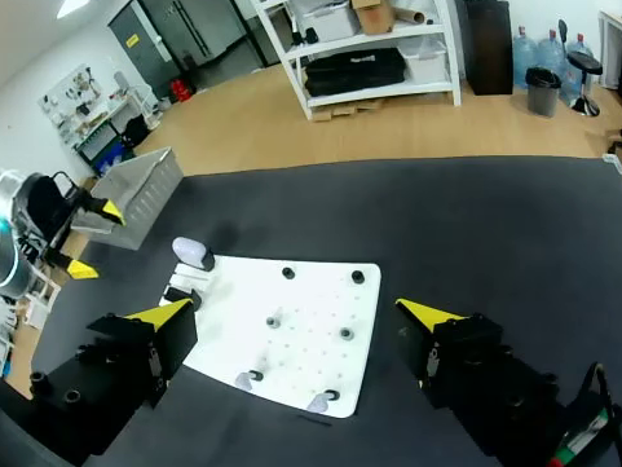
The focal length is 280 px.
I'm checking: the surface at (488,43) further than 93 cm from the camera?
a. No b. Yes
b
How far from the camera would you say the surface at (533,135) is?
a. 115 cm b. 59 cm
a
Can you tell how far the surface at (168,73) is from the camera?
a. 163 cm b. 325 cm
b
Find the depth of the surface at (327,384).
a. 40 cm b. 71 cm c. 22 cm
c
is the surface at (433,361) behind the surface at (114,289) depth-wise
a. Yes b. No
b
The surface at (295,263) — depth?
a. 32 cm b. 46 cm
a
